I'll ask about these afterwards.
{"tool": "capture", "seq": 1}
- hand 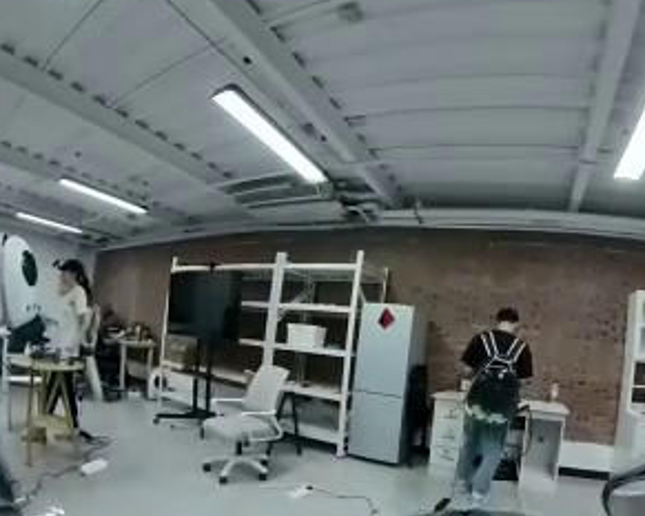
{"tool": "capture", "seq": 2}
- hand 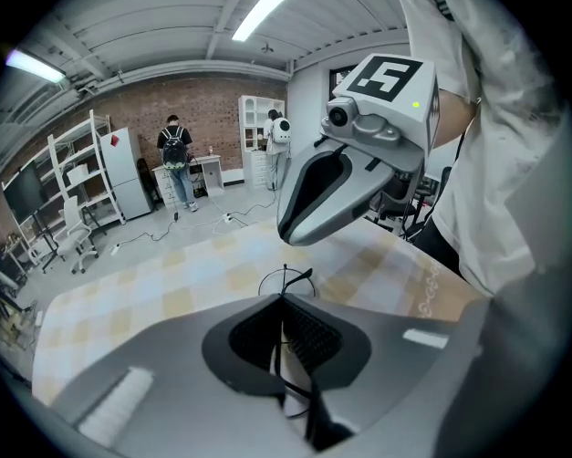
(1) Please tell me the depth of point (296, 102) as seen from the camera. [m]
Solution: 2.68
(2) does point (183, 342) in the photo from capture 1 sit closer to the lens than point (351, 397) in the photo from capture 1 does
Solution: No
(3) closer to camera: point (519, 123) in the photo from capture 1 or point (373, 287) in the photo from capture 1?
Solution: point (519, 123) in the photo from capture 1
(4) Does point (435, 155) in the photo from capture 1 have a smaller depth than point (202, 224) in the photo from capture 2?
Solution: No
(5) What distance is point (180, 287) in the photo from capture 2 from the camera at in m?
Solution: 0.23
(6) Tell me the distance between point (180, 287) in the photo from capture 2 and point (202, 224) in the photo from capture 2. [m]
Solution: 1.73
